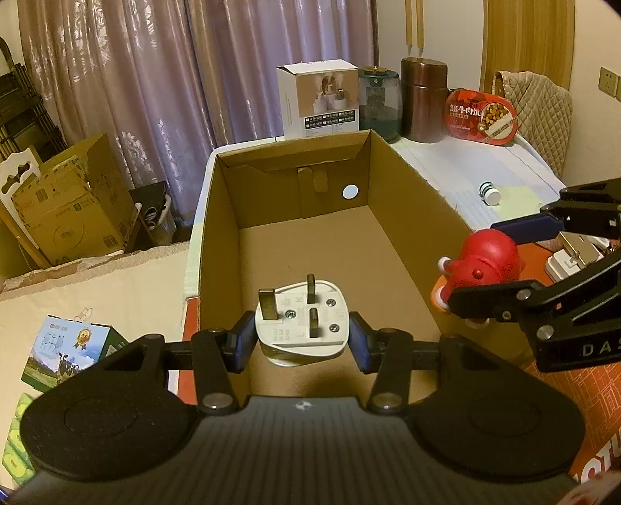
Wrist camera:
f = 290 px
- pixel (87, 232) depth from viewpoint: 83.8 centimeters
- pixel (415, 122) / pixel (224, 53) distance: 102.5 centimeters
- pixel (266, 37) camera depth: 112.4 centimeters
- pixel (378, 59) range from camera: 122.8 centimeters
